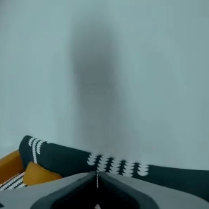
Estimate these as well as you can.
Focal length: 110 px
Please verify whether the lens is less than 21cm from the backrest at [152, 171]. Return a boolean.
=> false
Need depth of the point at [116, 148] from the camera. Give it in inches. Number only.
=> 19.7
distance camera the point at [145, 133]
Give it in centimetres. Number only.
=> 43.1
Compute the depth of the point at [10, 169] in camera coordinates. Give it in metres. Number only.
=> 0.640
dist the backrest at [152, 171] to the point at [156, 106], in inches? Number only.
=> 11.5
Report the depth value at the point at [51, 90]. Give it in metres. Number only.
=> 0.594
